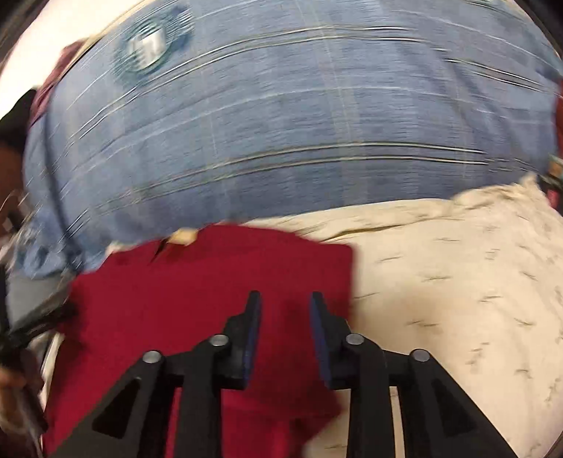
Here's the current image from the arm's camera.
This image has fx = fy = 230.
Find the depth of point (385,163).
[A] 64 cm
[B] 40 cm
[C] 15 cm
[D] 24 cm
[D]
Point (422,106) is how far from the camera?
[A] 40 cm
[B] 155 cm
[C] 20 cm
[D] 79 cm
[C]
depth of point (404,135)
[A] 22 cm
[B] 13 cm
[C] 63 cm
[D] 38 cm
[A]
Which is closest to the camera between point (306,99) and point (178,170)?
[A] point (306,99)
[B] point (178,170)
[A]
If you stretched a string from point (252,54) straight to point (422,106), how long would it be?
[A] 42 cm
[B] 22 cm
[B]
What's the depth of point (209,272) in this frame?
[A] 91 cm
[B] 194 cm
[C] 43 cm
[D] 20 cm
[D]
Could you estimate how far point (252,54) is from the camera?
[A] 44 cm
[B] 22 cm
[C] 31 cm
[B]
